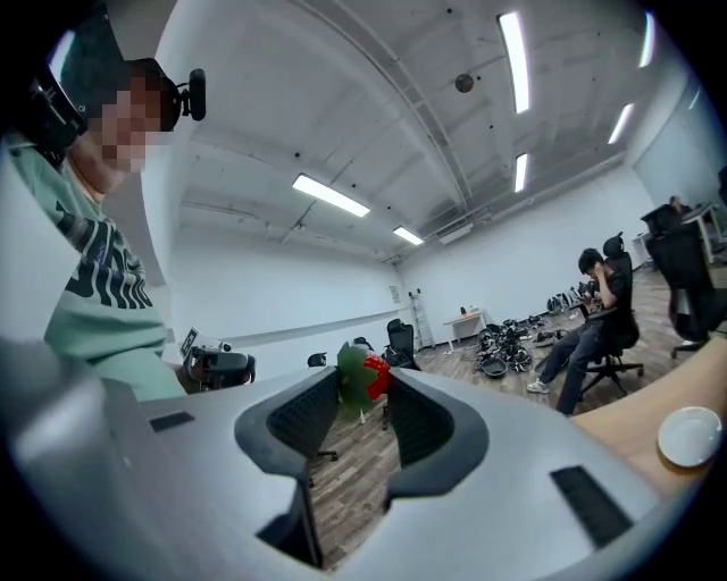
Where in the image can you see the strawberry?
(374, 375)

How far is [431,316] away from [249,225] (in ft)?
16.547

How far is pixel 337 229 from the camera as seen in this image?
3.486 meters

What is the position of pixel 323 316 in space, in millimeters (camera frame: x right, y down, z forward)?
(-750, 540, 3032)

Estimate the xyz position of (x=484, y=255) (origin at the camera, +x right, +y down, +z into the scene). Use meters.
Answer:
(3.191, -0.810, 4.018)

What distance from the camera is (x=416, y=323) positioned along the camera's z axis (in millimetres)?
5299

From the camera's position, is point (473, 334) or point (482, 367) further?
point (473, 334)

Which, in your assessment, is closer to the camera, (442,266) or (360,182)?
(360,182)

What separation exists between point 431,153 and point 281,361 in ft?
12.732

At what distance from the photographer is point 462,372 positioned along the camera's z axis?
2395 millimetres

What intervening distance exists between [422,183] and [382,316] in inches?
123.92

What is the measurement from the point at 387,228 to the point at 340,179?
1.919 meters

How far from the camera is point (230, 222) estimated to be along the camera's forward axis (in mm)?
2099

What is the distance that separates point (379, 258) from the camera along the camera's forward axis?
197.83 inches

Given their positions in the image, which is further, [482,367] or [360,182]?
[360,182]

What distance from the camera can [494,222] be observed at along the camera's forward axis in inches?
149.41

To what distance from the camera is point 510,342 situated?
2.584 metres

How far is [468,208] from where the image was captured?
12.568 feet
